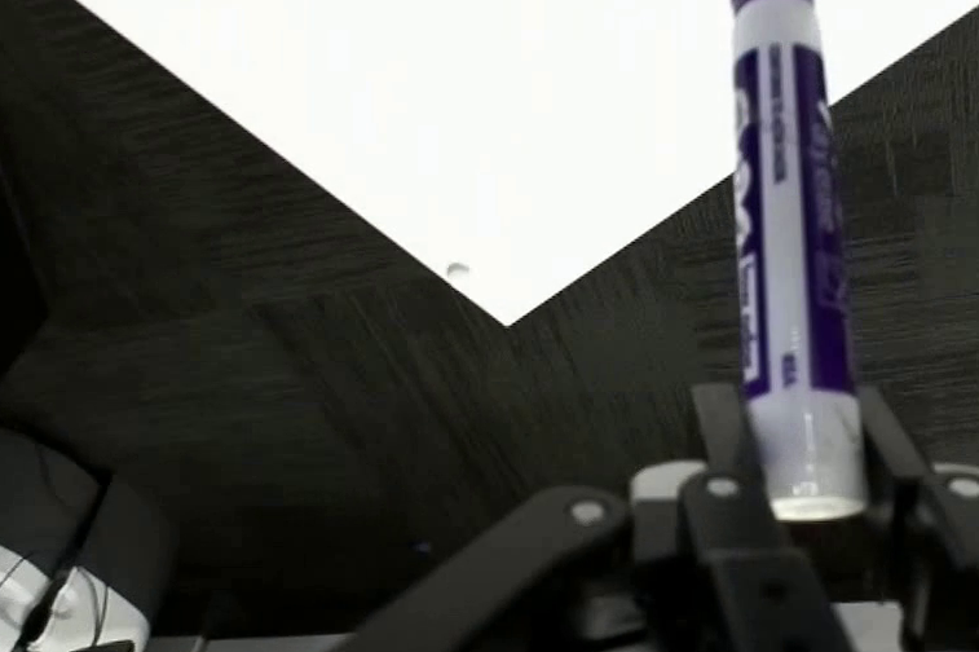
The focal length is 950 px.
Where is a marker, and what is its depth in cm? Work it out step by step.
Pixel: (789, 212)
Opposite edges: (735, 207), (837, 199)
Span in pixels = √((837 - 735)² + (207 - 199)²) = 102 px
Real span ≈ 1.8 cm
Distance = focal length · real span / span in pixels = 950 · 1.8 / 102 = 16.8 cm
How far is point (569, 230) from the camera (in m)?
0.398
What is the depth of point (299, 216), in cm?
123.6
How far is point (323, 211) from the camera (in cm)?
122.9
